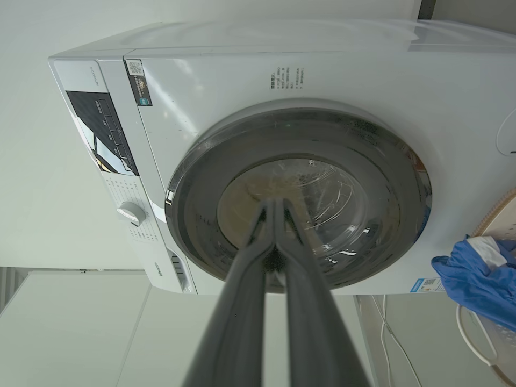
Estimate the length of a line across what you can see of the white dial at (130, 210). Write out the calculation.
Actual size ≈ 5.5 cm
Opposite edges: (121, 203), (143, 221)
Apparent size = √((143 − 121)² + (221 − 203)²) = 28 px
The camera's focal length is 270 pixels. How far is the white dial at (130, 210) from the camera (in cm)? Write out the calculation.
Depth = focal length × actual size ÷ apparent size = 270 × 5.5 ÷ 28 = 53.0 cm
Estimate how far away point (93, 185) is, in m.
1.16
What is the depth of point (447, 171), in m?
0.48
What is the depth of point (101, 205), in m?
1.25
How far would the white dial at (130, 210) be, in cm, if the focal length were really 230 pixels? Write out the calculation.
Depth = focal length × actual size ÷ apparent size = 230 × 5.5 ÷ 28 = 45.2 cm
